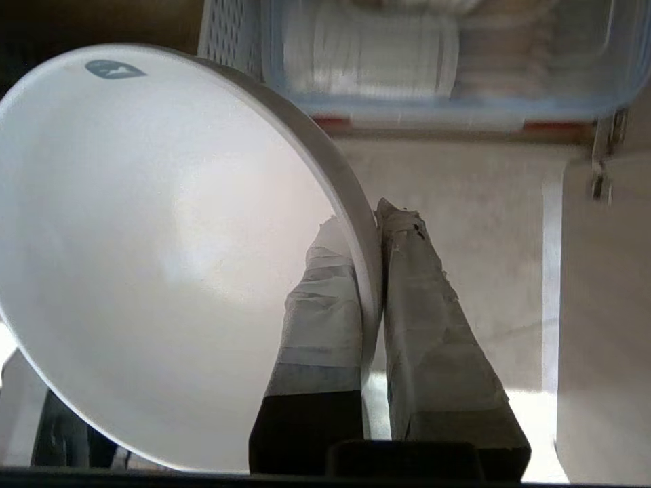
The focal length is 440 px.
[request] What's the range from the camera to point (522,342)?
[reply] The camera is 64.6 cm from point (522,342).
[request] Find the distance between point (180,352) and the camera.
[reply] Close to 15.5 cm.
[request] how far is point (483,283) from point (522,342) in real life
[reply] About 10.6 cm apart.
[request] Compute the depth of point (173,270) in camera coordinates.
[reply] Its depth is about 16.1 cm.
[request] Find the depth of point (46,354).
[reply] It's 13.3 cm away.
